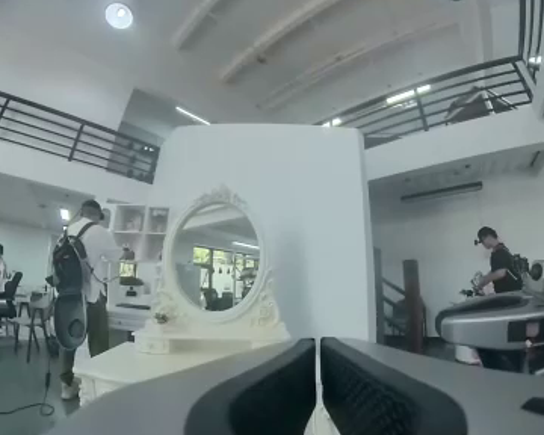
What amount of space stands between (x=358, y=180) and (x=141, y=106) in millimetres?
4896

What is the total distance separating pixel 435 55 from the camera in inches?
138.78

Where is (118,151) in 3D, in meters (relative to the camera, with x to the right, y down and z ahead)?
(-2.720, -1.160, 3.718)

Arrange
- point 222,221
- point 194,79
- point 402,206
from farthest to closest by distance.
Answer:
point 194,79 → point 402,206 → point 222,221

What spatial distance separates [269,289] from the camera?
112.2 centimetres

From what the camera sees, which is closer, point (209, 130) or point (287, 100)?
point (209, 130)

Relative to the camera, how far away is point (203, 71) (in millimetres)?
5030

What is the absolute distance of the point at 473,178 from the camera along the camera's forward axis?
2.663 meters

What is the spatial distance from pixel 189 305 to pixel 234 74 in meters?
5.778

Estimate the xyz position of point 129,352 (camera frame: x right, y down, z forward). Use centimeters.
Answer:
(-65.2, 58.0, 86.2)

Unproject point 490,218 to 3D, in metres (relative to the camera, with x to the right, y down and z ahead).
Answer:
(3.271, -0.033, 2.525)

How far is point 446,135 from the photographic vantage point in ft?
7.077

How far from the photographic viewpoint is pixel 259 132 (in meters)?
2.036

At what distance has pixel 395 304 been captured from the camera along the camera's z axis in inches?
102.71

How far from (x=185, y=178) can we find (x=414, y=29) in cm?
517.5

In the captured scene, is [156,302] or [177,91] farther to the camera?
[177,91]

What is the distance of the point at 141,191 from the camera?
3836 millimetres

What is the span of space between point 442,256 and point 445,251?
87mm

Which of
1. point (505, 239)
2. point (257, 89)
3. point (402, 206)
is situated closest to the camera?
point (505, 239)

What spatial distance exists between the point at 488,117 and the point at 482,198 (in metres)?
1.449

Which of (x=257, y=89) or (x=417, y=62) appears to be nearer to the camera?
(x=417, y=62)

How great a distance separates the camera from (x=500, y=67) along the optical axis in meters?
1.858

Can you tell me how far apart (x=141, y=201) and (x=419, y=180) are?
4491 millimetres
